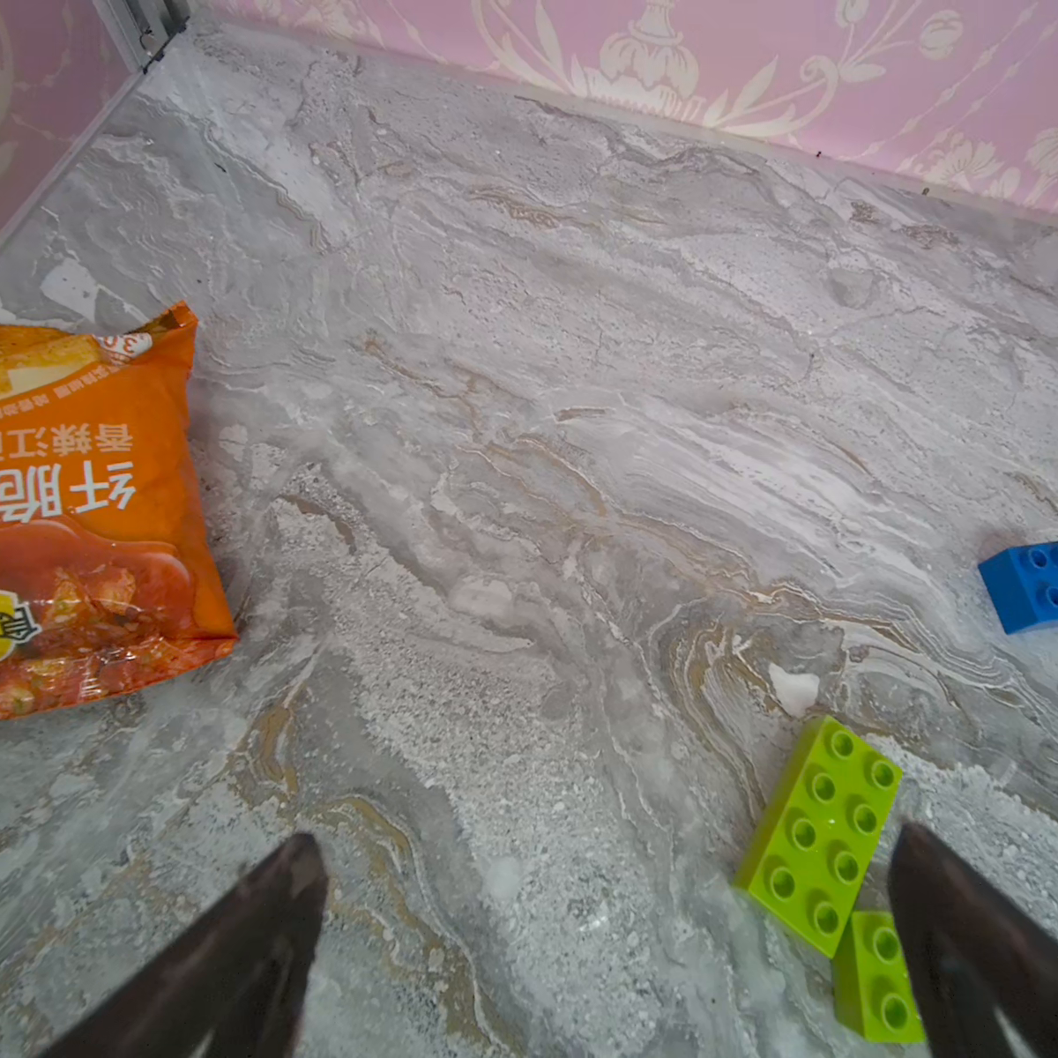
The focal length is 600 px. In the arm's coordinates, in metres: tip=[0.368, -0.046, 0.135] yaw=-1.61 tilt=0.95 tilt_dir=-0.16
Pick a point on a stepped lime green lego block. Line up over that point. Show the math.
Stepped lime green lego block: pixel (824, 817)
Where the gripper would land: (553, 848)
Offset right in the picture ~ 0.091 m
Offset up in the picture ~ 0.008 m
Picture right, in the arm's axes = (cos(yaw), sin(yaw)) = (cos(-1.61), sin(-1.61)) = (-0.039, -0.999)
Picture up, in the arm's axes = (-sin(yaw), cos(yaw)) = (0.999, -0.039)
Move = offset right * picture right + offset up * picture up = 0.091 * (-0.039, -0.999) + 0.008 * (0.999, -0.039) = (0.004, -0.091) m
New position = tip + move = (0.368, -0.046) + (0.004, -0.091) = (0.372, -0.137) m
Distance to move = sqrt(0.004**2 + (-0.091)**2) = 0.091 m
Lined up already (within 0.02 m)? 0.091 >= 0.02, so no
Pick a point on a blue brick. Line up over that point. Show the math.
Blue brick: pixel (1042, 592)
Where the gripper would land: (553, 848)
Offset right in the picture ~ 0.197 m
Offset up in the picture ~ 0.086 m
Picture right, in the arm's axes = (cos(yaw), sin(yaw)) = (cos(-1.61), sin(-1.61)) = (-0.039, -0.999)
Picture up, in the arm's axes = (-sin(yaw), cos(yaw)) = (0.999, -0.039)
Move = offset right * picture right + offset up * picture up = 0.197 * (-0.039, -0.999) + 0.086 * (0.999, -0.039) = (0.078, -0.200) m
New position = tip + move = (0.368, -0.046) + (0.078, -0.200) = (0.446, -0.246) m
Distance to move = sqrt(0.078**2 + (-0.200)**2) = 0.215 m
Lined up already (within 0.02 m)? 0.215 >= 0.02, so no
